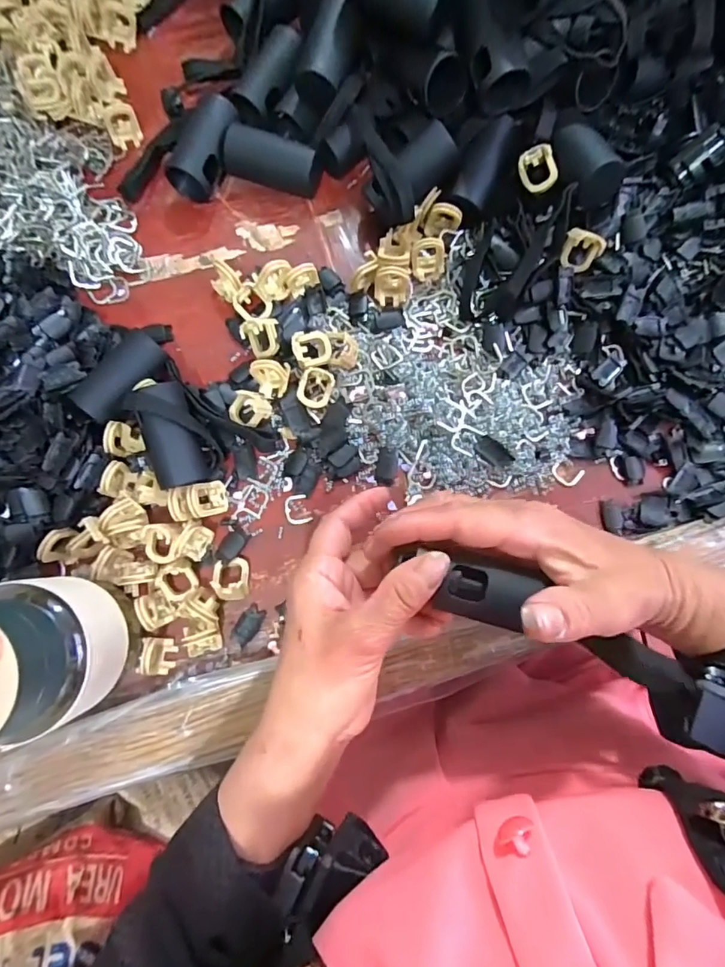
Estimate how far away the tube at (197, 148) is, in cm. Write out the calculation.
Opposite edges: (226, 98), (181, 196)
True size ≈ 7.3 cm
Apparent size = sqrt((226 - 181)^2 + (196 - 98)^2) = 108 px
Focal length ≈ 480 px
Depth = focal length * true size / apparent size = 480 * 7.3 / 108 = 32.4 cm
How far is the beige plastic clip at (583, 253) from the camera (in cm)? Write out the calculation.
Opposite edges: (589, 231), (574, 273)
True size ≈ 2.9 cm
Apparent size = sqrt((589 - 574)^2 + (273 - 231)^2) = 45 px
Depth = focal length * true size / apparent size = 480 * 2.9 / 45 = 30.9 cm
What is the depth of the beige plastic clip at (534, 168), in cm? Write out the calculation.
Opposite edges: (538, 143), (537, 194)
True size ≈ 3.3 cm
Apparent size = sqrt((538 - 537)^2 + (194 - 143)^2) = 51 px
Depth = focal length * true size / apparent size = 480 * 3.3 / 51 = 31.1 cm
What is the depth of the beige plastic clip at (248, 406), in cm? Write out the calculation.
Opposite edges: (228, 409), (273, 409)
True size ≈ 2.9 cm
Apparent size = 273 - 228 = 45 px
Depth = focal length * true size / apparent size = 480 * 2.9 / 45 = 30.9 cm
